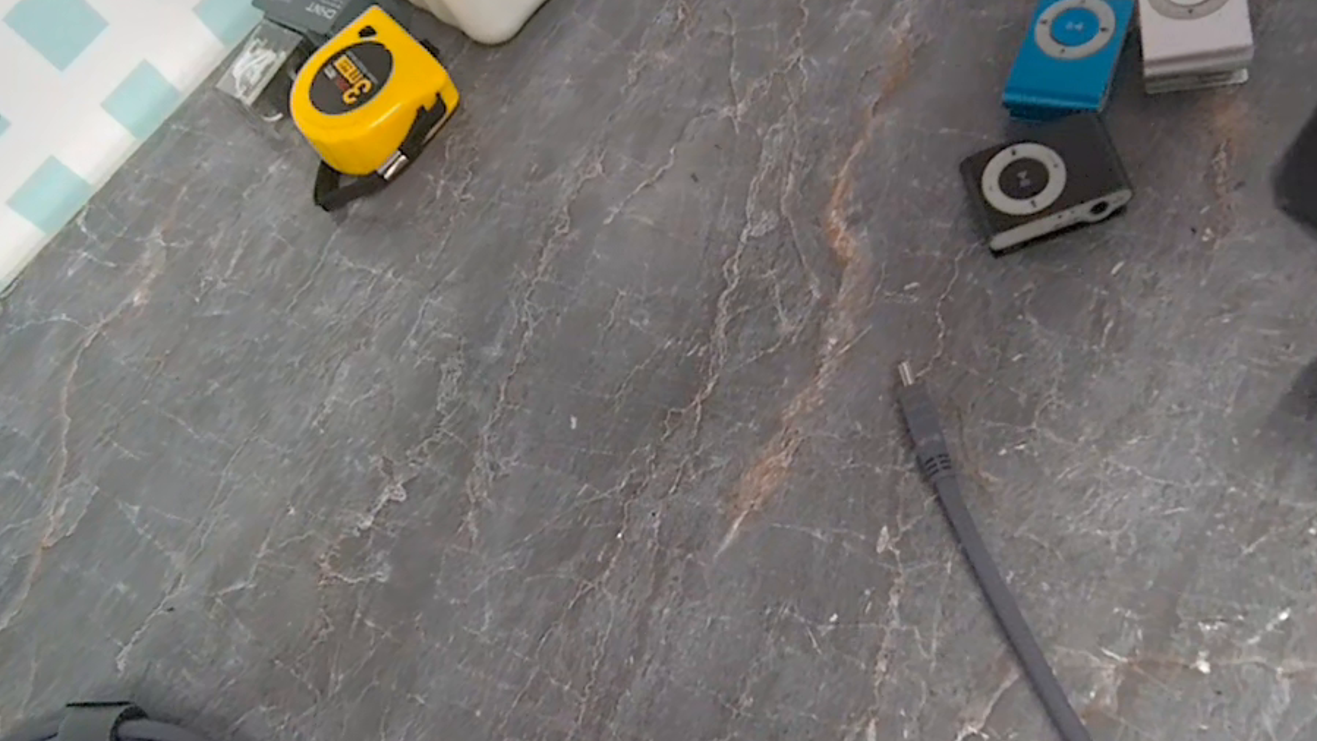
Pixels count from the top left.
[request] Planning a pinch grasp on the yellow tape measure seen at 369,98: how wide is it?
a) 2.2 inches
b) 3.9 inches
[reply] a
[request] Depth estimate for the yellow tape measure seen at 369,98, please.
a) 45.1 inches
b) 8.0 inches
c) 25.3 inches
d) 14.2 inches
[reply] d
